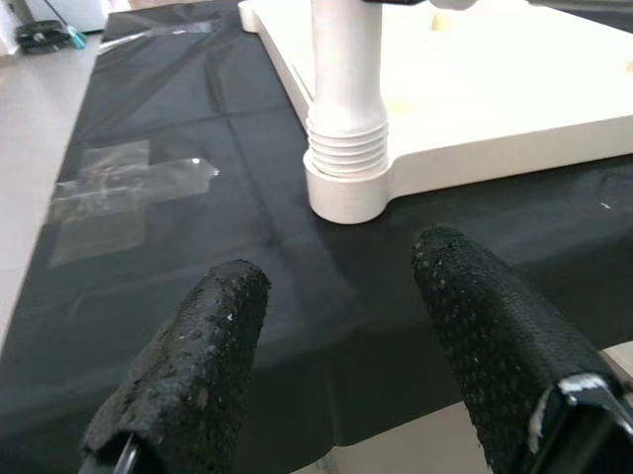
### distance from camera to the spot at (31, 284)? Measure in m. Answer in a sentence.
Relative to the camera, the spot at (31, 284) sits at a depth of 0.252 meters.

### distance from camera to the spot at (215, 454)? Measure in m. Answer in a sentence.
Relative to the camera, the spot at (215, 454) sits at a depth of 0.065 meters.

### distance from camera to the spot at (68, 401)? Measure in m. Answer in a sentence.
Relative to the camera, the spot at (68, 401) sits at a depth of 0.196 meters.

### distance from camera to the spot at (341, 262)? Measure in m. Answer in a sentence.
Relative to the camera, the spot at (341, 262) sits at a depth of 0.252 meters.

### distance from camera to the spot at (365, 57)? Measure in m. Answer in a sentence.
Relative to the camera, the spot at (365, 57) sits at a depth of 0.207 meters.

